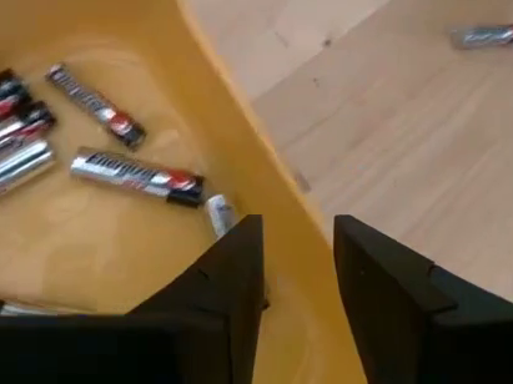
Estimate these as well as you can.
**If the small dark battery at x=477, y=36 were slid straight up to the top edge of the photo, would it still be in the right half?**
yes

**If the camera panned left, would the small dark battery at x=477, y=36's distance from the centre of the view grow?**
yes

